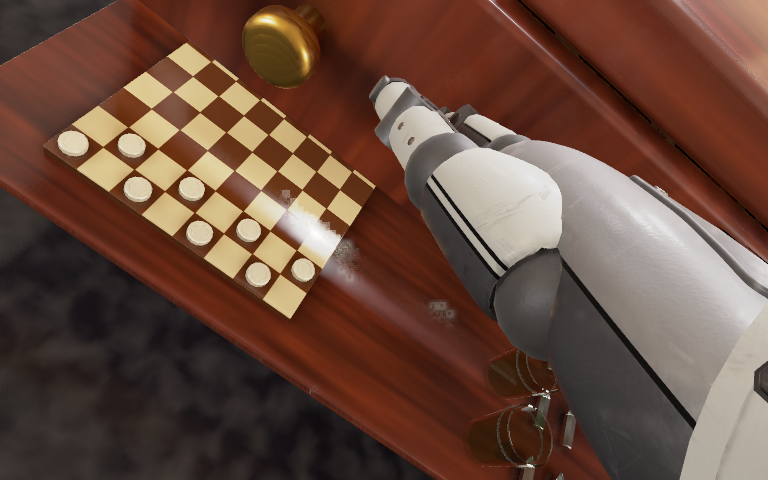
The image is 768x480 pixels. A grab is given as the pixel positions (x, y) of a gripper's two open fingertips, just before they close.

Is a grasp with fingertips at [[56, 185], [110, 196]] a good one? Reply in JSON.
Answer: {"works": false, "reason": "misses"}

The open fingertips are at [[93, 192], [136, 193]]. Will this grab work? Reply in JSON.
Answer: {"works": false, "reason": "finger_hits_object"}

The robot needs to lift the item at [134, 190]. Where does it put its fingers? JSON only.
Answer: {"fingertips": [[112, 185], [161, 196]]}

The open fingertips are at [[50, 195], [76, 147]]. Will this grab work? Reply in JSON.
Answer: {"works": false, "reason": "finger_hits_object"}

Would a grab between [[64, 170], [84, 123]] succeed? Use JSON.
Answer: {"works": true}

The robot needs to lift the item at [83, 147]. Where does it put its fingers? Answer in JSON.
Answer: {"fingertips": [[44, 142], [100, 148]]}

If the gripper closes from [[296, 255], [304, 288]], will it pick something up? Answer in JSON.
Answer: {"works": true}

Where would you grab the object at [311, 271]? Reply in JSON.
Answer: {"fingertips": [[287, 257], [316, 285]]}

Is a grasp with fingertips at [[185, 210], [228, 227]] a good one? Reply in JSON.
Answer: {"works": false, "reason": "misses"}

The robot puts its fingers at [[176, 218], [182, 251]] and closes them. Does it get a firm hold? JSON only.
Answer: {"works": false, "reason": "slips"}

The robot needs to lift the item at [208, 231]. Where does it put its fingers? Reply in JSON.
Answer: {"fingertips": [[177, 225], [220, 244]]}

